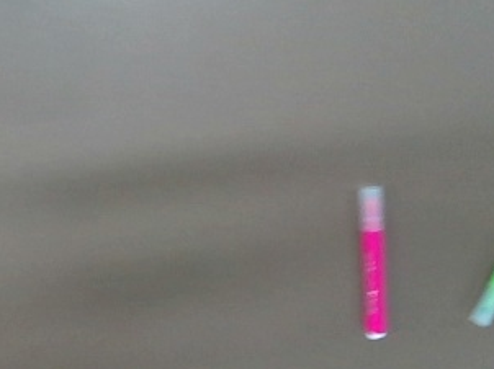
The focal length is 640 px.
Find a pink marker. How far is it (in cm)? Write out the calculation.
Pixel: (370, 196)
Opposite edges: (370, 186), (376, 338)
Apparent size = sqrt((376 - 370)^2 + (338 - 186)^2) = 152 px
Actual size: about 13.3 cm
Depth = focal length * actual size / apparent size = 640 * 13.3 / 152 = 56.0 cm
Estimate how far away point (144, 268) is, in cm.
52.3
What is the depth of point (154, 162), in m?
0.50
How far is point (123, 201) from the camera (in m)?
0.51
